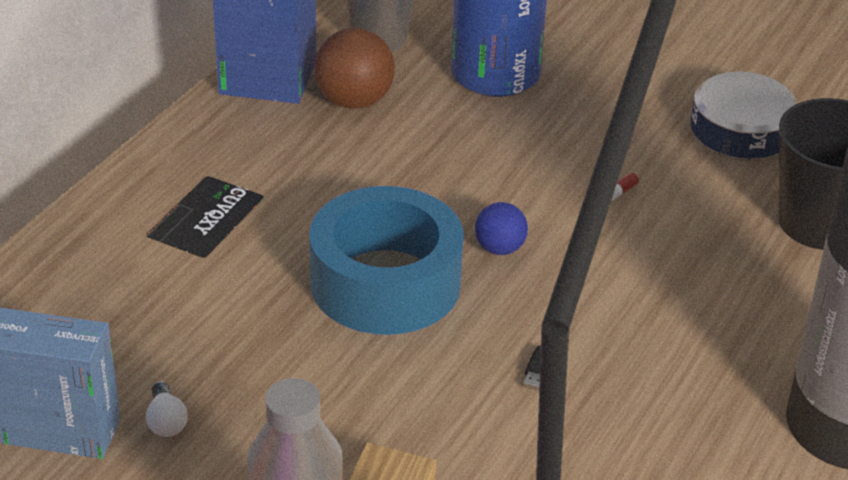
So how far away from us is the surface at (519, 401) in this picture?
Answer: Approx. 1.14 m
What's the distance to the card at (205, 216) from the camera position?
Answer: Approx. 1.28 m
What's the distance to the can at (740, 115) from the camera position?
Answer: Approx. 1.35 m
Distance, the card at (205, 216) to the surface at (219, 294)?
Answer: Approx. 0.09 m
